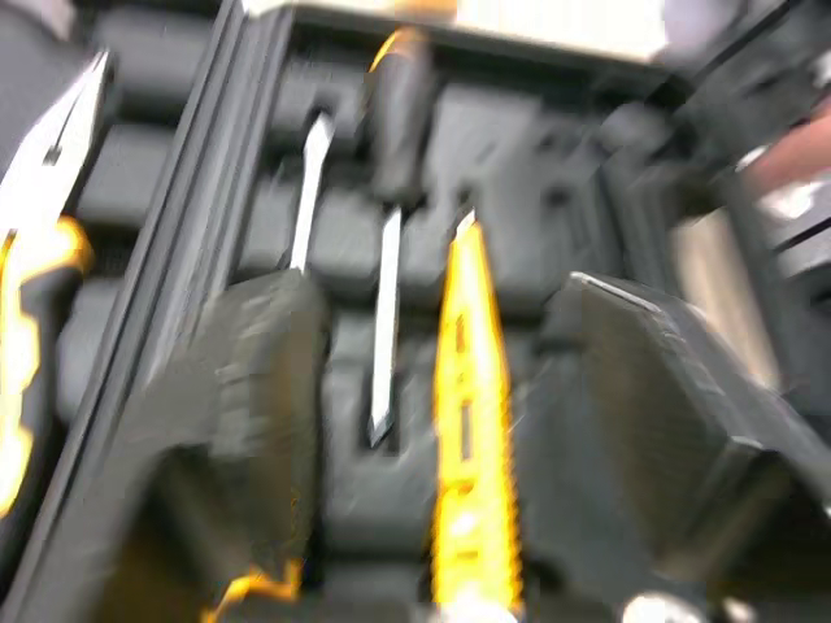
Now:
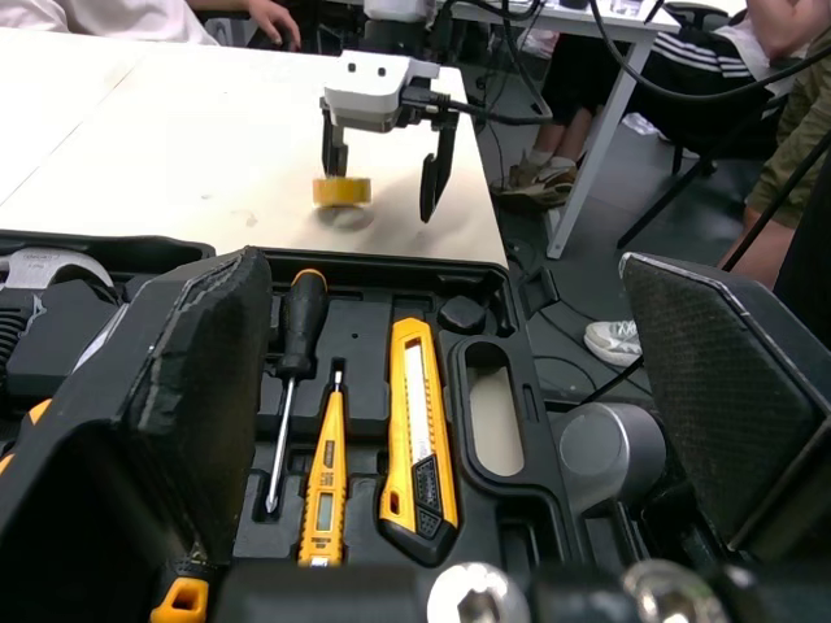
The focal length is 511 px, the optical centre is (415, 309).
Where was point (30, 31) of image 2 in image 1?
out of view
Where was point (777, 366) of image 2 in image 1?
on the gripper
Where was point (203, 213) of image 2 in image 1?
out of view
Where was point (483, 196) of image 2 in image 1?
out of view
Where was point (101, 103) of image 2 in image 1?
out of view
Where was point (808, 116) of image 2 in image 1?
out of view
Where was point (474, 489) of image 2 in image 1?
hidden
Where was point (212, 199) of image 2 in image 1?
out of view
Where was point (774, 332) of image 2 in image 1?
on the gripper
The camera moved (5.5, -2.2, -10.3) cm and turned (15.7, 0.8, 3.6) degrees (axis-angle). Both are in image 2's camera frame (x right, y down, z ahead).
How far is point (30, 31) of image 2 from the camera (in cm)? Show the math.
Match in image 1: out of view, so can't triangulate
Depth ≈ 76.8 cm
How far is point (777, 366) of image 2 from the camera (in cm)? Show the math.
Match in image 1: it moves with the camera, so can't triangulate
Depth ≈ 6.1 cm
